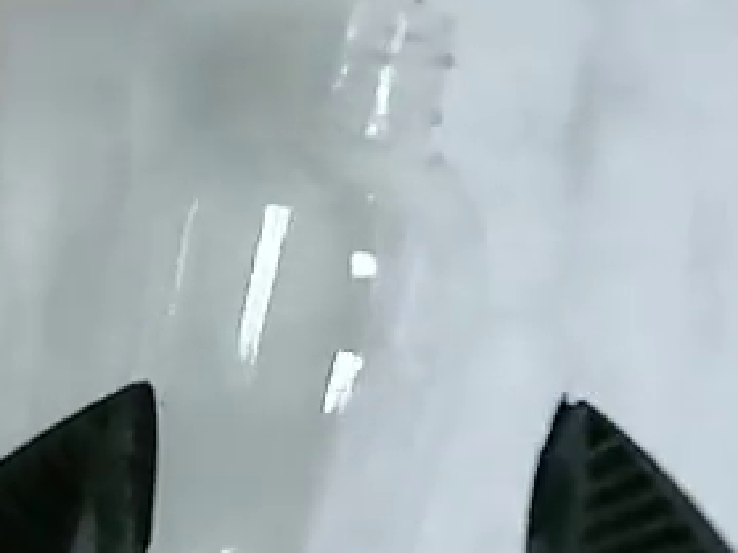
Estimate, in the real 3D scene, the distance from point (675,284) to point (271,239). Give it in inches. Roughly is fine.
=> 2 in
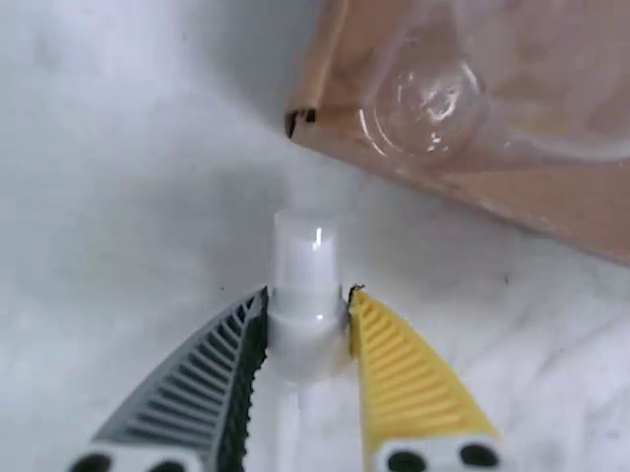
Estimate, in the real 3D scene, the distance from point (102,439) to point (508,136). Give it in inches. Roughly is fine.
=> 6 in
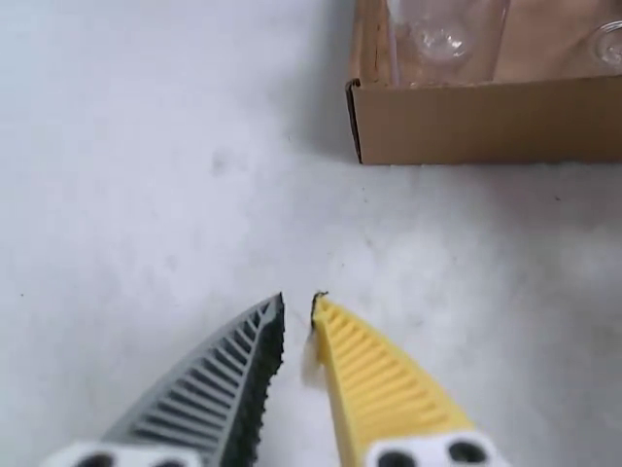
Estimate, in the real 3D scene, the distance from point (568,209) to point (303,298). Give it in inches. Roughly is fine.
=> 4 in
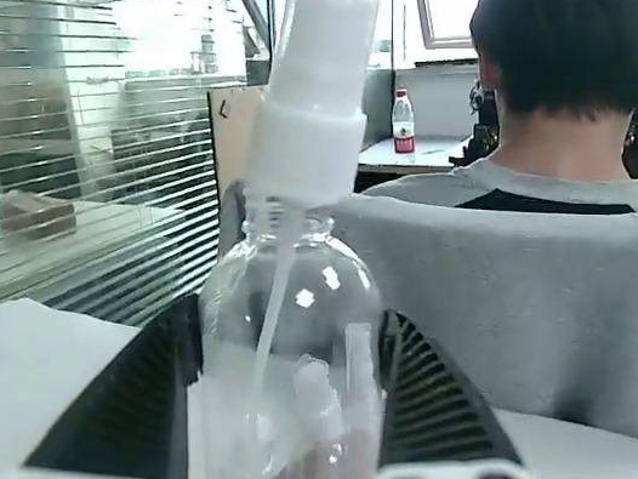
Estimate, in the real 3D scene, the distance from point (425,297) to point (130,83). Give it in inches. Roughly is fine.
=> 27 in
